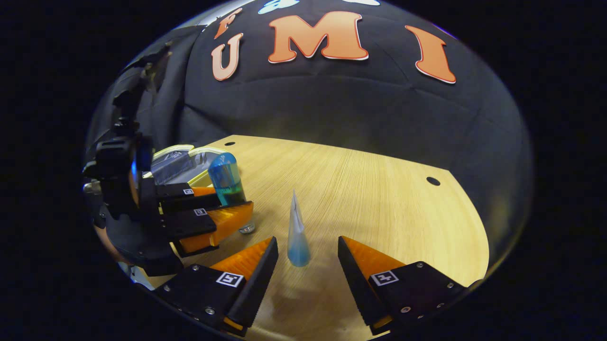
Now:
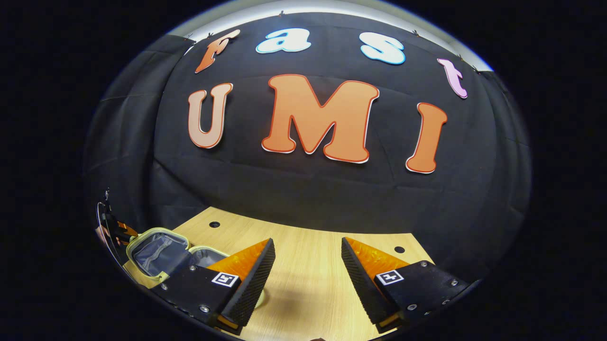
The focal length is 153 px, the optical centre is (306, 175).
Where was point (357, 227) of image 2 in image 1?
[379, 145]
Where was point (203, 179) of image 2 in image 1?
[225, 107]
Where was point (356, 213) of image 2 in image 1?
[372, 121]
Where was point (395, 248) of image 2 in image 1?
[428, 178]
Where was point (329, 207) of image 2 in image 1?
[340, 112]
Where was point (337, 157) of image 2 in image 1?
[336, 56]
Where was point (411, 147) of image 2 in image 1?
[415, 53]
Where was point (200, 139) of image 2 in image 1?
[221, 73]
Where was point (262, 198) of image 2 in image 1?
[275, 111]
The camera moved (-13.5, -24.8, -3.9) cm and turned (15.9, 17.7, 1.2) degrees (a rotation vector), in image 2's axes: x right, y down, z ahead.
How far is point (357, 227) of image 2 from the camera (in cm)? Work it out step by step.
Match in image 1: (379, 145)
Lens distortion: too large to triangulate
Depth by eye ≈ 60.7 cm
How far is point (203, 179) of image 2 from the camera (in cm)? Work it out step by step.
Match in image 1: (225, 107)
Lens distortion: too large to triangulate
Depth by eye ≈ 61.9 cm
